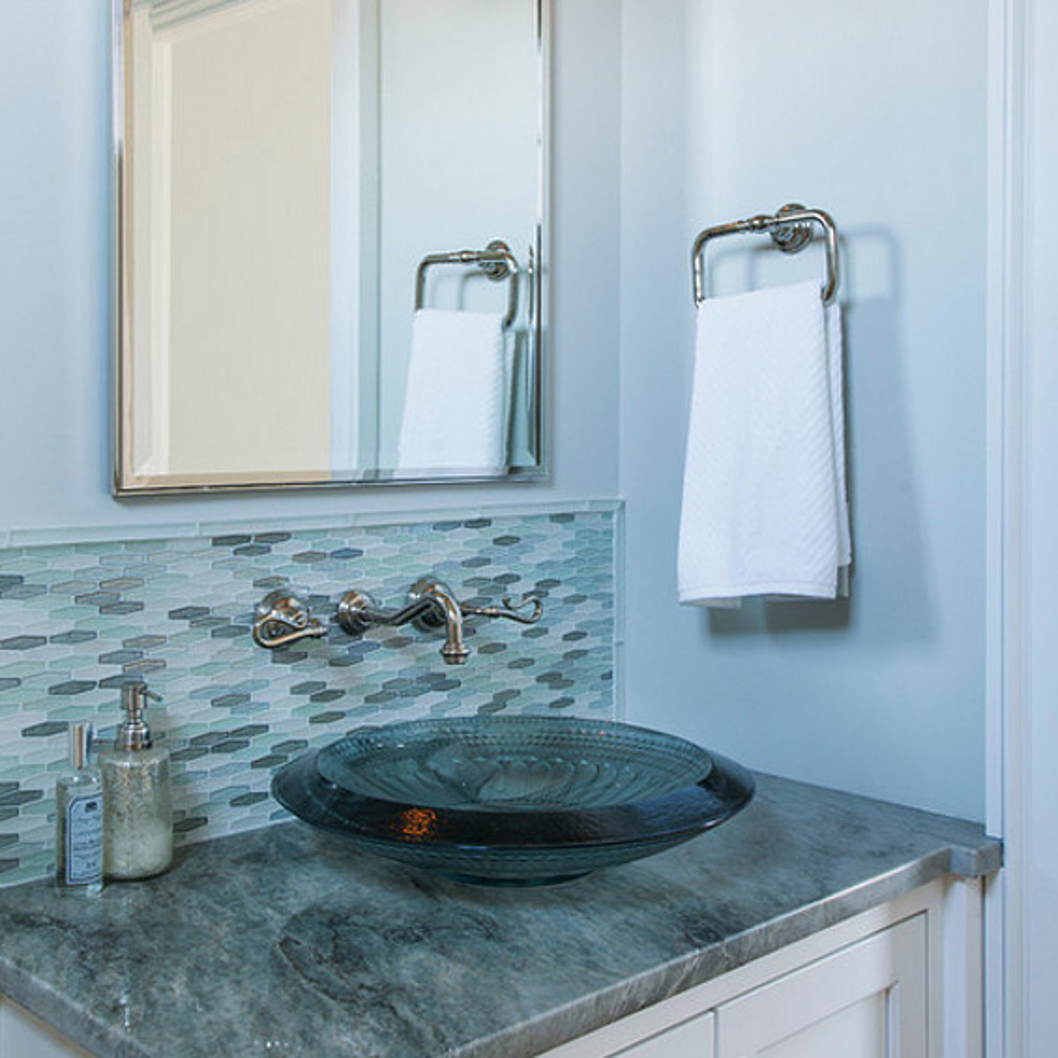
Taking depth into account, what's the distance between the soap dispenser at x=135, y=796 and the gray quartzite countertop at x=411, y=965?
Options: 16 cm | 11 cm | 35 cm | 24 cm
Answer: 35 cm
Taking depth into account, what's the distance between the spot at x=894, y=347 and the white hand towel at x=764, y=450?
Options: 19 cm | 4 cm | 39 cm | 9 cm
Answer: 19 cm
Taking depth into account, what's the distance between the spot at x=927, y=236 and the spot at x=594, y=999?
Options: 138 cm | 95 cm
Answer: 95 cm
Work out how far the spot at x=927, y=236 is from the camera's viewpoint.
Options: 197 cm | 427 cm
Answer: 197 cm
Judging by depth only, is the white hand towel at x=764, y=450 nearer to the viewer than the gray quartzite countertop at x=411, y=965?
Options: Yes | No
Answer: No
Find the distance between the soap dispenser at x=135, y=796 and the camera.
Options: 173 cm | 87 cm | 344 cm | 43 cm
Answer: 173 cm
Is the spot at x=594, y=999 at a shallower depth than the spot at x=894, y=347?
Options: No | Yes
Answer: Yes
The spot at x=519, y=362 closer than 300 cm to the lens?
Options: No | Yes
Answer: Yes
